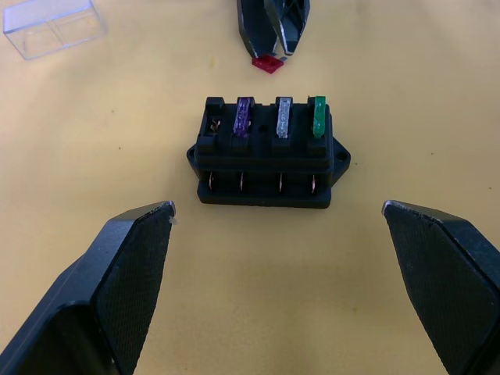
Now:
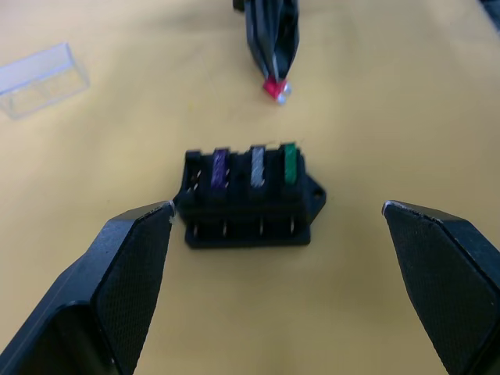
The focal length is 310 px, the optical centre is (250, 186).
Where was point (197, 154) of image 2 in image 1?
[219, 101]
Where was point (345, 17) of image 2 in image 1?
out of view
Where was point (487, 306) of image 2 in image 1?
on the gripper
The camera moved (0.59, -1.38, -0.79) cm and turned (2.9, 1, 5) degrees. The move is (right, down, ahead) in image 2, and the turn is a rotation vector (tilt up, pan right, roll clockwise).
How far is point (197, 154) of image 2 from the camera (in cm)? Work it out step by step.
Match in image 1: (219, 101)
Lens distortion: small
Without the rotation = (219, 101) rotated by (-2.9, -1, -5) degrees = (207, 121)
Parallax in y = 121 - 154 = -33 px
Pixels from centre = 121 - 186 = -65 px
Depth = (focal length * move down - pixels from centre * move ahead) / parallax = (310 * (-1.38) - (-65) * (-0.79)) / (-33) = (-427.8 - 51.35) / (-33) = -479.15 / (-33) = 14.5 cm
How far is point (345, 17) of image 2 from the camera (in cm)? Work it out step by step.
Match in image 1: out of view, so can't triangulate
Estimated depth ~ 23.5 cm
